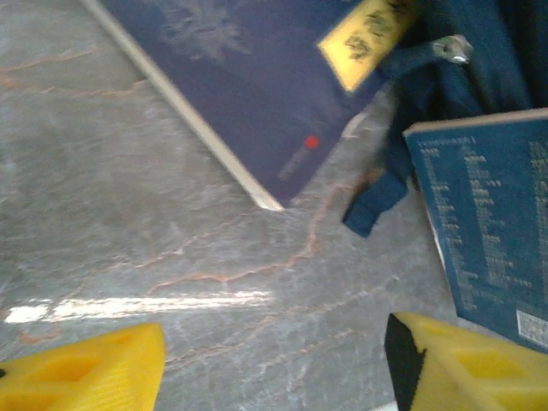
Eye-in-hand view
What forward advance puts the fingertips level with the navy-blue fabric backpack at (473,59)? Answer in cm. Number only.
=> 11.7
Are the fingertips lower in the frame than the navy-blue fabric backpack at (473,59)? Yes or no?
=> yes
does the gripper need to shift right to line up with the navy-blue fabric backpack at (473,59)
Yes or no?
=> yes
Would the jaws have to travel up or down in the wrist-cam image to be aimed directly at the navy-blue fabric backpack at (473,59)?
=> up
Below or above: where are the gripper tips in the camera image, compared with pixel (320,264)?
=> below
